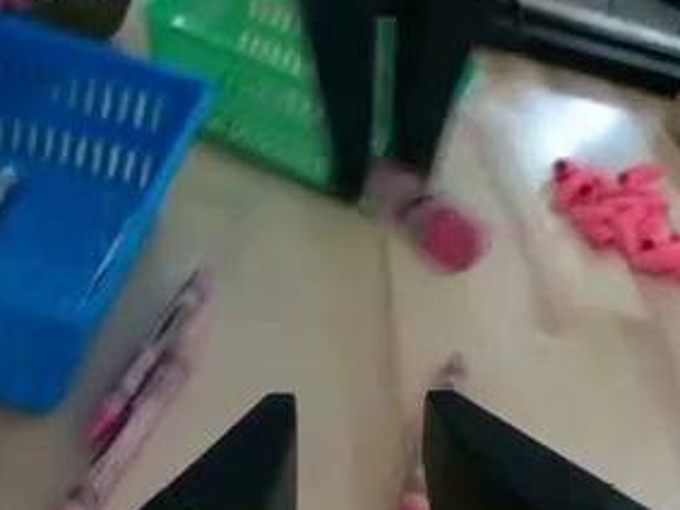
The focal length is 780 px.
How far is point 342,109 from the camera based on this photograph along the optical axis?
139mm

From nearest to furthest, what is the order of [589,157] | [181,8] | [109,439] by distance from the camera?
[109,439] → [181,8] → [589,157]

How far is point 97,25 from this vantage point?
1.343 feet

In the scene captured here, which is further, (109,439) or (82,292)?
(82,292)

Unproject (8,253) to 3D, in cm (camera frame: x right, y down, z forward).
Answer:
(-12.4, 0.0, 28.4)

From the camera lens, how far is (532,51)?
2.047ft

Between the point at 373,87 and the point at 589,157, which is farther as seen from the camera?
the point at 589,157

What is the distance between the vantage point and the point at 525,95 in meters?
0.562

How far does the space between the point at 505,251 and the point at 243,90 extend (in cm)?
15.0

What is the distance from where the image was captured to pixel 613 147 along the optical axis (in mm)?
533

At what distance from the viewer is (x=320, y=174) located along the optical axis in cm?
37.5

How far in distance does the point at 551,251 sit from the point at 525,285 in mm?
40

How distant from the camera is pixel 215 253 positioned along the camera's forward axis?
0.323 m

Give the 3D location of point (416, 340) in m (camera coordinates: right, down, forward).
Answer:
(0.031, 0.035, 0.318)

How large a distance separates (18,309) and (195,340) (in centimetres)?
8.9

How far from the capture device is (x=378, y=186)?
13.8 cm

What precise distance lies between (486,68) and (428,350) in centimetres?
32.7

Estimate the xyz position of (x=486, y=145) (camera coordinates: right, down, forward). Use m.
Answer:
(0.088, -0.066, 0.480)

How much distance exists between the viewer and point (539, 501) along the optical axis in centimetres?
7.2

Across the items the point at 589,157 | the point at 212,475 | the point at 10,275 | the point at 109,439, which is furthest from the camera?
the point at 589,157

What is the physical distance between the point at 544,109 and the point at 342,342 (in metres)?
0.316

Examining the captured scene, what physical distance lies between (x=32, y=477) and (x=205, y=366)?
72mm

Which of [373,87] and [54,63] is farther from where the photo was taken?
[54,63]
